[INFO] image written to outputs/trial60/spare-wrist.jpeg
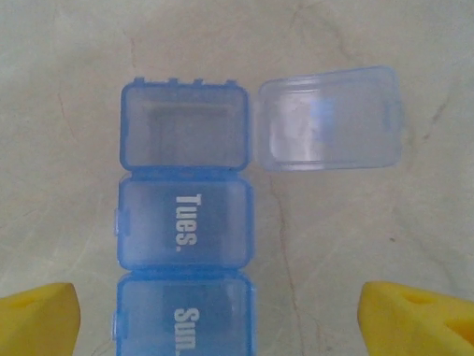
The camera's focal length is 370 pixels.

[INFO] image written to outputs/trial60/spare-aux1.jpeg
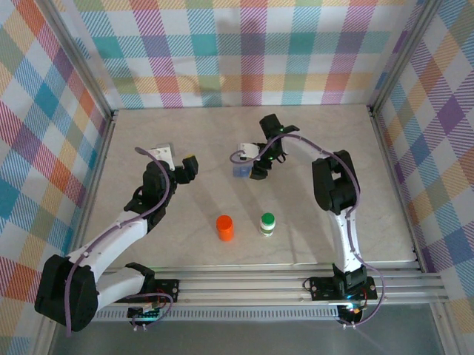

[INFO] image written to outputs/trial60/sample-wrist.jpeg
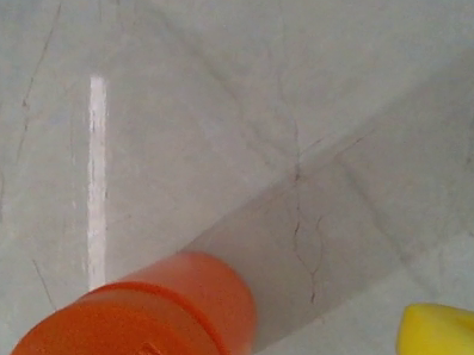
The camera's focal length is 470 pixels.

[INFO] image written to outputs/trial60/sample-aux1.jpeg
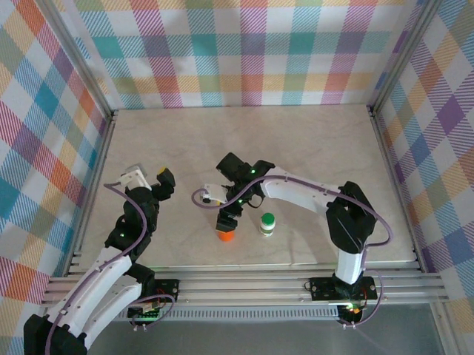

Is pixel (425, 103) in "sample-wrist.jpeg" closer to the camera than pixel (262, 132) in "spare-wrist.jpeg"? no
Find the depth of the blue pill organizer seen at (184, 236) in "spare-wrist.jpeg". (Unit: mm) approx. 106 mm
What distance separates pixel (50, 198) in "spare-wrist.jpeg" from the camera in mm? approx. 122 mm
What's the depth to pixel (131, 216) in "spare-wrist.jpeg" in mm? approx. 106 mm
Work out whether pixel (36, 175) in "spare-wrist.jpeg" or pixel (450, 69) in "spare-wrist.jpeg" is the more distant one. pixel (450, 69) in "spare-wrist.jpeg"
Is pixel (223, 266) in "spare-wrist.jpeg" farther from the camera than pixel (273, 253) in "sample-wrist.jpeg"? no
